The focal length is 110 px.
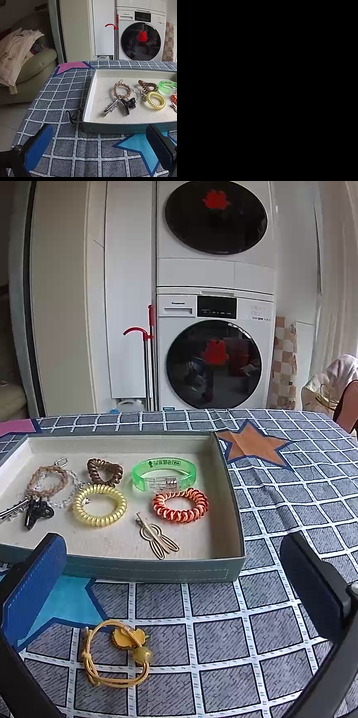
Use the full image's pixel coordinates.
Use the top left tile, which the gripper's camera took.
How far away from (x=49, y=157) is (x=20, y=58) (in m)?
0.920

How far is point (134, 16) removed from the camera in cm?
96.3

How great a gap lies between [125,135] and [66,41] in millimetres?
1020

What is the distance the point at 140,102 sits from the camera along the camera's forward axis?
24.2 cm

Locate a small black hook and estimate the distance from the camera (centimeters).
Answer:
[73,116], 23.4 centimeters

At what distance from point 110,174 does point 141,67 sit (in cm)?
39.2

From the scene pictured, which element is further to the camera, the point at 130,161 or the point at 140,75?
the point at 140,75

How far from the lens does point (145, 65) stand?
41.5 cm

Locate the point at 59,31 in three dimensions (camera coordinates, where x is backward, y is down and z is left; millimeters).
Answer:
(-955, -548, 292)

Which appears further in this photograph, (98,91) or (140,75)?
(140,75)

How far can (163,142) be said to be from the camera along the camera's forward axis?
0.061 m

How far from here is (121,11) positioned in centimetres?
96.6

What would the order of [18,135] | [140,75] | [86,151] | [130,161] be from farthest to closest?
[140,75], [18,135], [86,151], [130,161]

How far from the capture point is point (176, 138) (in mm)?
148

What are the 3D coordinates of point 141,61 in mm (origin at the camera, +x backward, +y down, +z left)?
(-439, -120, -229)

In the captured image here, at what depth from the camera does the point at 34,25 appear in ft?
3.714

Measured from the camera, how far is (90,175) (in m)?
0.131

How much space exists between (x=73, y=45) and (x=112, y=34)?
1.630 ft
